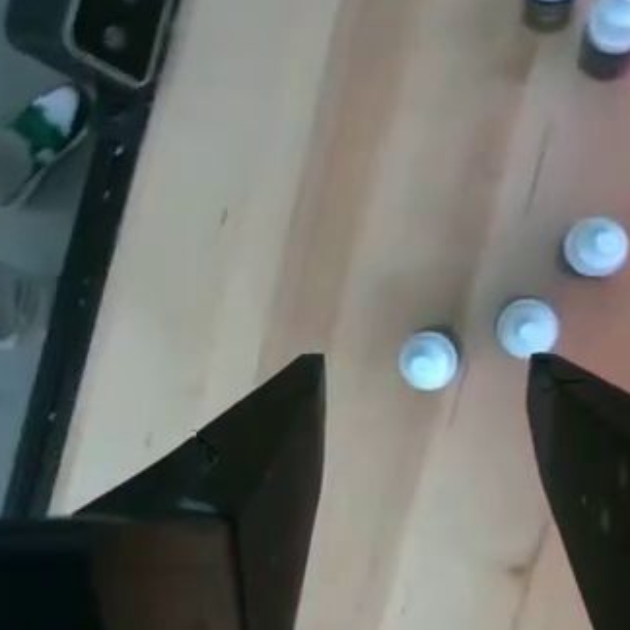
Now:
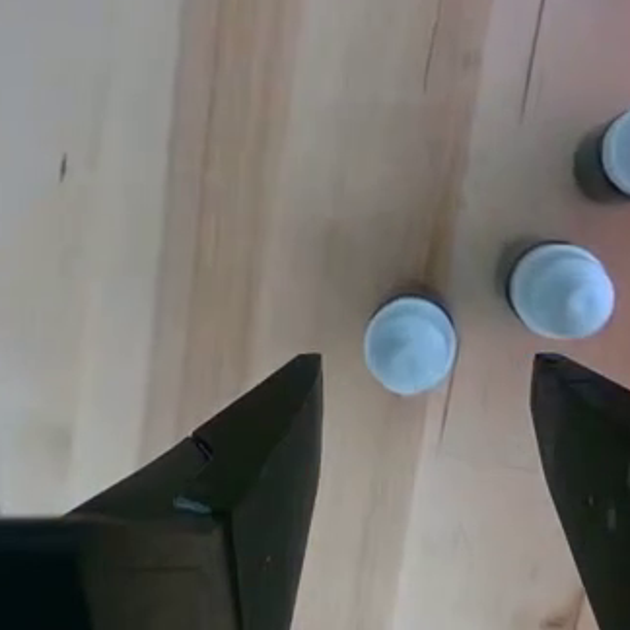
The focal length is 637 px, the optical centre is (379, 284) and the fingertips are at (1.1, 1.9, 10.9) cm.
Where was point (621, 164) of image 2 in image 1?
[574, 252]
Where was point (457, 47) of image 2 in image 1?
[489, 166]
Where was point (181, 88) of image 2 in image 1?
[305, 174]
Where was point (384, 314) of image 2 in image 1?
[414, 338]
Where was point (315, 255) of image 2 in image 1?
[378, 293]
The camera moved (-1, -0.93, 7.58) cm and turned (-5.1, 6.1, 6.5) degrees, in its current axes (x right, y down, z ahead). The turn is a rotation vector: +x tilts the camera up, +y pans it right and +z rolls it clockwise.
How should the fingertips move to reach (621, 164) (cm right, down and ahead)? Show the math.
Match in image 1: (574, 252)
Lens distortion: small
With the camera's turn undone = (574, 252) rotated by (5.1, -6.1, -6.5) degrees = (496, 179)
Shift in x = 496 - 621 = -125 px
Pixels from centre = 496 - 379 = 117 px
Depth = (focal length · move right - pixels from centre · move ahead) / shift = (637 · (-1) - 117 · 7.58) / (-125) = (-637 - 886.86) / (-125) = -1523.86 / (-125) = 12.2 cm
Right of the camera = (x - centre x) · depth / focal length = (621 - 379) · 12.2 / 637 = 4.6 cm
Down from the camera = (y - centre y) · depth / focal length = (164 - 284) · 12.2 / 637 = -2.3 cm
Offset = (right, down, depth) - fingertips = (4.6, -2.3, 12.2) - (1.1, 1.9, 10.9) = (3.5, -4.2, 1.3) cm
Between the fingers? no
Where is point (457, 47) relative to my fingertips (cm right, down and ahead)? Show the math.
Match in image 1: (489, 166)
Lens distortion: small
With the camera's turn undone = (489, 166) rotated by (5.1, -6.1, -6.5) degrees = (404, 100)
Shift in x = 404 - 457 = -53 px
Pixels from centre = 404 - 379 = 25 px
Depth = (focal length · move right - pixels from centre · move ahead) / shift = (637 · (-1) - 25 · 7.58) / (-53) = (-637 - 189.5) / (-53) = -826.5 / (-53) = 15.6 cm
Right of the camera = (x - centre x) · depth / focal length = (457 - 379) · 15.6 / 637 = 1.9 cm
Down from the camera = (y - centre y) · depth / focal length = (47 - 284) · 15.6 / 637 = -5.8 cm
Offset = (right, down, depth) - fingertips = (1.9, -5.8, 15.6) - (1.1, 1.9, 10.9) = (0.8, -7.7, 4.7) cm
Between the fingers? no
